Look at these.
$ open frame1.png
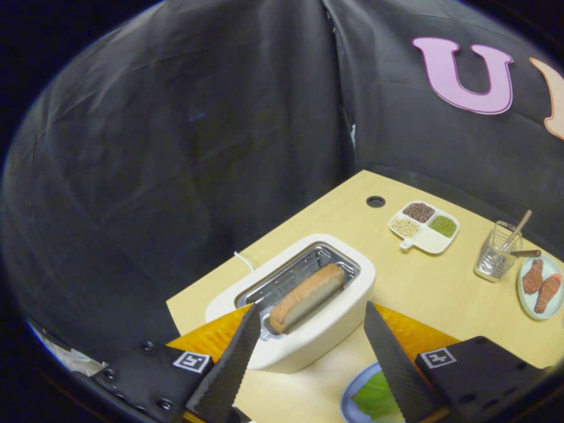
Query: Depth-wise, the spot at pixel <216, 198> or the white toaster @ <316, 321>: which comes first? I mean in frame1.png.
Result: the white toaster @ <316, 321>
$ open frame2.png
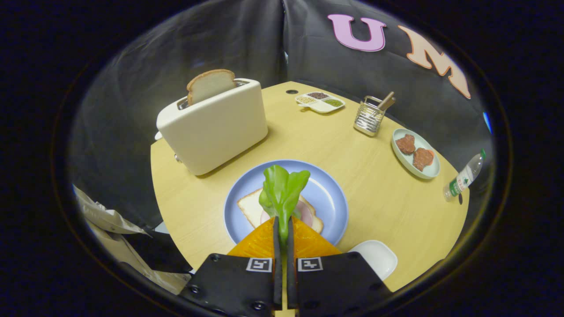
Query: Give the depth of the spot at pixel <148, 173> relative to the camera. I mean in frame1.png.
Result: 473 millimetres
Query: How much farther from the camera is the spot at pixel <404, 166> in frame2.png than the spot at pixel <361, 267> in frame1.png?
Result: 73 millimetres
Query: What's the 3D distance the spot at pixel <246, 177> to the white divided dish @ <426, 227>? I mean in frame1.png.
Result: 526 millimetres
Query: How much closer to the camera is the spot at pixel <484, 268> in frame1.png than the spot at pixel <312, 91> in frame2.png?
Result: 315 millimetres
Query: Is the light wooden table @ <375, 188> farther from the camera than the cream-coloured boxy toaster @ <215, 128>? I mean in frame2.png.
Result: yes
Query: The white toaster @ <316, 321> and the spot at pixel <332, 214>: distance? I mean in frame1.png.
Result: 404 millimetres
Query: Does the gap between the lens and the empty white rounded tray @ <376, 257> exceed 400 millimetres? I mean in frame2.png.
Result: no
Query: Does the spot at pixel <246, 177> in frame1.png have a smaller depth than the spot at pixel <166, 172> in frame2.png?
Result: no
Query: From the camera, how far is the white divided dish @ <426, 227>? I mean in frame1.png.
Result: 407 millimetres
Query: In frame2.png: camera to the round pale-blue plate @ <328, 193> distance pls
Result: 244 millimetres
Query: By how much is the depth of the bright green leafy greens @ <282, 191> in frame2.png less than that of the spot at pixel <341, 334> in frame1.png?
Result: 94 millimetres
